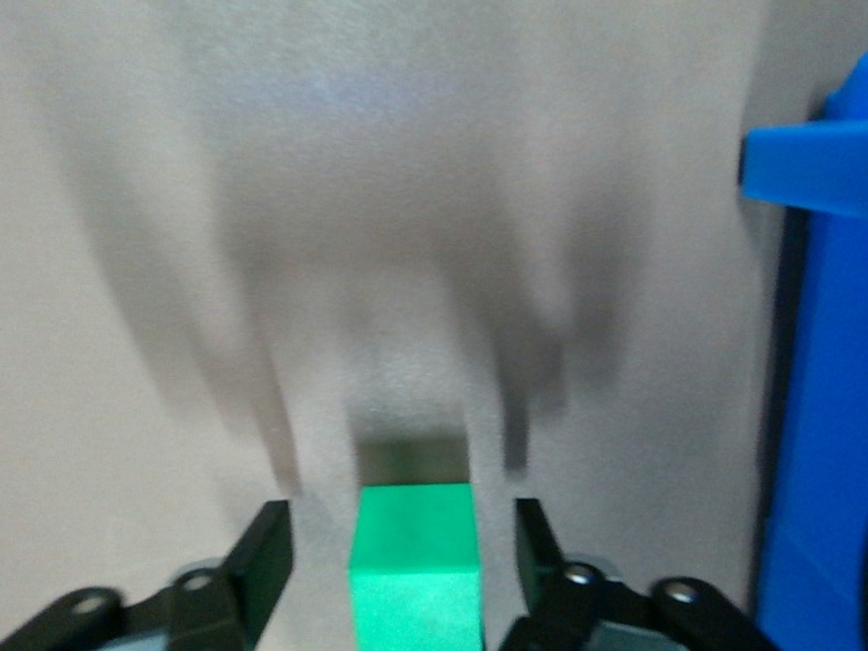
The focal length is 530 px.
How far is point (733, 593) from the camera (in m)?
0.182
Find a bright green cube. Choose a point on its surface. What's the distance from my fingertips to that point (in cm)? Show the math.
Where the fingertips would meet: pixel (402, 518), depth: about 16.4 cm
Bright green cube: pixel (414, 563), depth: about 13.3 cm
Forward = object depth - fingertip depth = 13.3 - 16.4 = -3.1 cm
Right of the fingertips: about 0.5 cm
Down from the fingertips: about 0.0 cm
Straight-line distance = sqrt(forward^2 + right^2 + down^2) = sqrt((-3.1)^2 + 0.5^2 + 0.0^2) = 3.1 cm
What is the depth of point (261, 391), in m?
0.148
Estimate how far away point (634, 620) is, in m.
0.103
